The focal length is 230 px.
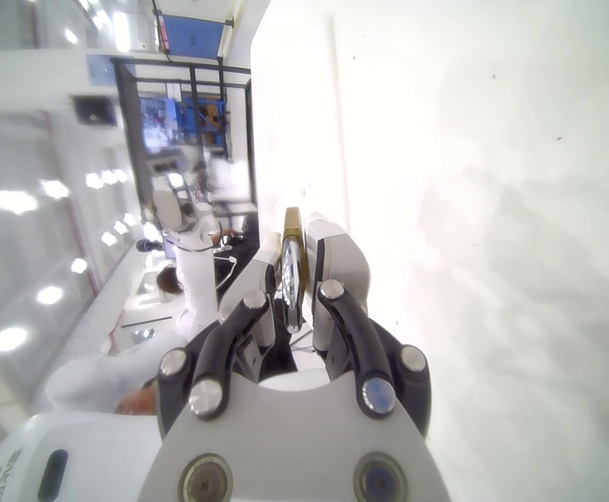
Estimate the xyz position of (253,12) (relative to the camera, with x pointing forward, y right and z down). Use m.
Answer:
(2.235, -0.475, -2.399)

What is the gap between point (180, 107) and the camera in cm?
341.7

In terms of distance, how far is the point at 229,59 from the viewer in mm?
3400

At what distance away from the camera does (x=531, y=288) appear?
117 millimetres

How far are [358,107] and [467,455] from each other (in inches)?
12.48

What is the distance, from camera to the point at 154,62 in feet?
3.33

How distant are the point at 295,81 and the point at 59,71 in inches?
193.16

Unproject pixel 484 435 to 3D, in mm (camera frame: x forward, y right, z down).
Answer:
(146, 131, 137)

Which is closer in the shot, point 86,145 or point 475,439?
point 475,439

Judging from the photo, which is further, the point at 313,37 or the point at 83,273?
the point at 83,273

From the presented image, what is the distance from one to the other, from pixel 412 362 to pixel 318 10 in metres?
0.38

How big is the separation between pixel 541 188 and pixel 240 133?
410.7 cm

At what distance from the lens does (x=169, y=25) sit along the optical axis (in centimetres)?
262.6

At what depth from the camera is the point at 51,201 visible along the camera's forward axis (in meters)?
3.55

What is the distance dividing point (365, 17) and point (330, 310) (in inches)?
10.49

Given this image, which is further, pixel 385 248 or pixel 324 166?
pixel 324 166

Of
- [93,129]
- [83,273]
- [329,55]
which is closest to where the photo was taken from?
[329,55]

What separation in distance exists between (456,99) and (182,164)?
0.43m

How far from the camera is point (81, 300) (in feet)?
13.62

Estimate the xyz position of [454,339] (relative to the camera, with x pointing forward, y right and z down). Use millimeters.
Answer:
(164, 116, 73)

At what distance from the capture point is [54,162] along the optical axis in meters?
3.47

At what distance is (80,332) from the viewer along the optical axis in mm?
3823

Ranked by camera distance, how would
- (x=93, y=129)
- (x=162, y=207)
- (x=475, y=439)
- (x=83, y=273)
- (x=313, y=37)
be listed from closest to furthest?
(x=475, y=439) → (x=313, y=37) → (x=162, y=207) → (x=93, y=129) → (x=83, y=273)
